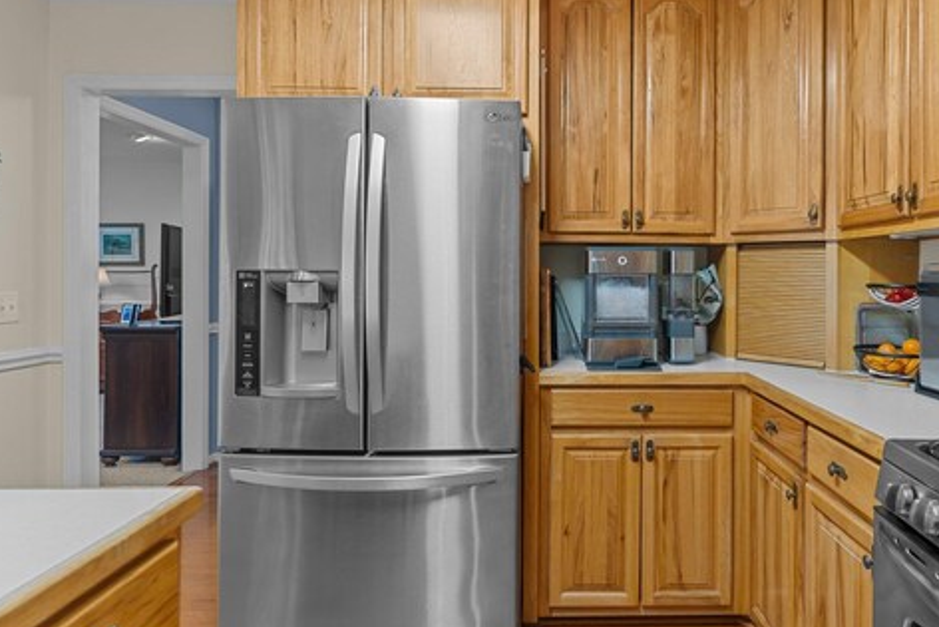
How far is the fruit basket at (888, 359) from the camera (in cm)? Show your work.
Endpoints: (859, 366), (920, 356)
Real span ≈ 19.1 cm
Span in pixels = √((920 - 859)² + (366 - 356)²) = 62 px
Focal length ≈ 740 px
Distance from the camera = focal length × real span / span in pixels = 740 × 19.1 / 62 = 228.0 cm
